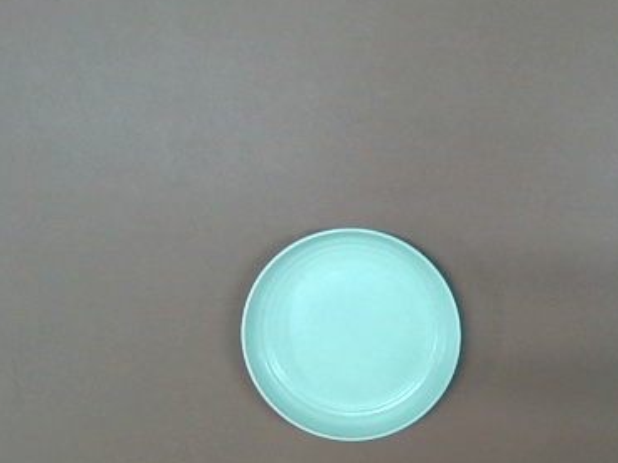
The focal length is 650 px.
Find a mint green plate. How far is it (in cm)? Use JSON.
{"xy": [353, 333], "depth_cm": 61.0}
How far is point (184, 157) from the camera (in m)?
0.576
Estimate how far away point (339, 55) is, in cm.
56.3
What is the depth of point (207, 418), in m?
0.627
